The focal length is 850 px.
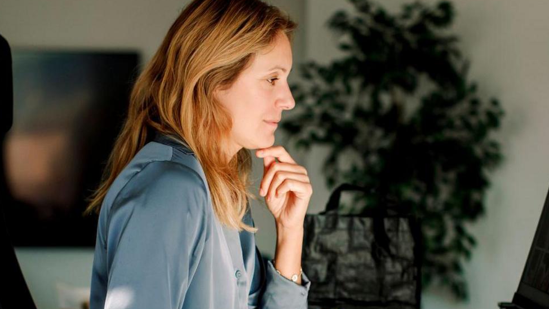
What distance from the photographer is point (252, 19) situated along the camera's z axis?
56.1 inches

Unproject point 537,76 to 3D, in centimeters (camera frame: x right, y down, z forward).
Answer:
(106, -31, 354)

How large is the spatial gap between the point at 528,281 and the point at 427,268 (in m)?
2.07

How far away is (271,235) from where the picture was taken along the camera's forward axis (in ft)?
13.5

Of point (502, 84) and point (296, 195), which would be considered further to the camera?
point (502, 84)

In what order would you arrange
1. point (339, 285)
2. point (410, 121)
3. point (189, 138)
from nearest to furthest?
point (189, 138)
point (339, 285)
point (410, 121)

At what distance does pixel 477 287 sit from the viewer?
3.63m

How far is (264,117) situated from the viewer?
147 cm

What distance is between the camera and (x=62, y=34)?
13.3 feet

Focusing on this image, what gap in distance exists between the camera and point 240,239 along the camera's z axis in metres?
1.57

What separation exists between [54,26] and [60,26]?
27 mm

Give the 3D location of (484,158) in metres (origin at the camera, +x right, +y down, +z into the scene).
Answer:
(0.83, 0.02, 3.46)

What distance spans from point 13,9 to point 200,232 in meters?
3.10

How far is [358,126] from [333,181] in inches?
9.8

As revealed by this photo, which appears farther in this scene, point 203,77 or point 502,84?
point 502,84

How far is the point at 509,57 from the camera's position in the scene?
11.8 feet

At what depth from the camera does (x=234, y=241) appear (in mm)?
1453

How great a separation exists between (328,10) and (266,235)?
1106 mm

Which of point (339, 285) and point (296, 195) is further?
point (339, 285)

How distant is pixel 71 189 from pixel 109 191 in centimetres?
278

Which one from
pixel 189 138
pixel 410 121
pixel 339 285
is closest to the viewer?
pixel 189 138

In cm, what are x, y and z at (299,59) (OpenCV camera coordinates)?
(12, -45, 404)

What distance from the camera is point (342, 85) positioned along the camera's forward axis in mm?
3577
